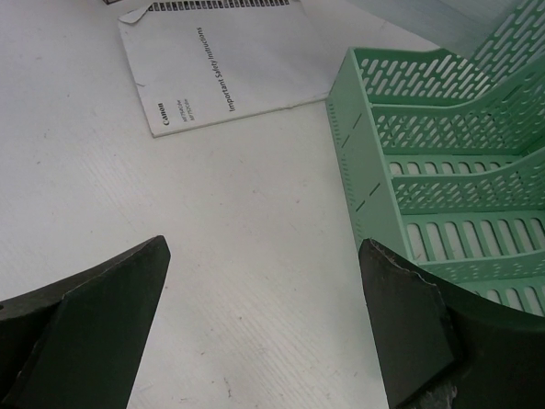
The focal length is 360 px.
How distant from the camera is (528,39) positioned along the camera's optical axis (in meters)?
0.353

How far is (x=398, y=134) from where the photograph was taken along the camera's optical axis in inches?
15.84

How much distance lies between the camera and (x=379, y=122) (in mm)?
376

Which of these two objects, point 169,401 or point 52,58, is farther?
point 52,58

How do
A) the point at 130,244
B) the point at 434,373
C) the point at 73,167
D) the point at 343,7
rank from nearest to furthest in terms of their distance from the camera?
the point at 434,373
the point at 130,244
the point at 73,167
the point at 343,7

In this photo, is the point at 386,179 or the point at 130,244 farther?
the point at 130,244

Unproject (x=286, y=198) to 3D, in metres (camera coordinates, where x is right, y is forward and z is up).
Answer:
(0.015, 0.389, 0.007)

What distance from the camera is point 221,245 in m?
0.354

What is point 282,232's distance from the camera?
37.0 cm

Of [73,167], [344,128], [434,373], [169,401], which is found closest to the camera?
[434,373]

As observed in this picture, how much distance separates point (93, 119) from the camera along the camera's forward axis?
15.55 inches

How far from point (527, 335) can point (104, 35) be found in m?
0.524

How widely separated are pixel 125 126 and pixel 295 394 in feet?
1.053

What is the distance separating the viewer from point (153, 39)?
453mm

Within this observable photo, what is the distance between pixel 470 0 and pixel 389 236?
228 mm

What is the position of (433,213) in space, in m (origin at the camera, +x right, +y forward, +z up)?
(0.182, 0.402, -0.010)

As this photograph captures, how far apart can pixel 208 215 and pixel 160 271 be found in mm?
222

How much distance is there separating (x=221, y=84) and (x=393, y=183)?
0.783ft

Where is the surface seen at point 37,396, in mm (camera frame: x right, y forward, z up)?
(-47, 72, -39)

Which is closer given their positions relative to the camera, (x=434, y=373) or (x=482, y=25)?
(x=434, y=373)

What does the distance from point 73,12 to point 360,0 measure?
363 millimetres

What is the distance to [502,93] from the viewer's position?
370mm

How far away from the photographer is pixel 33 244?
0.326m
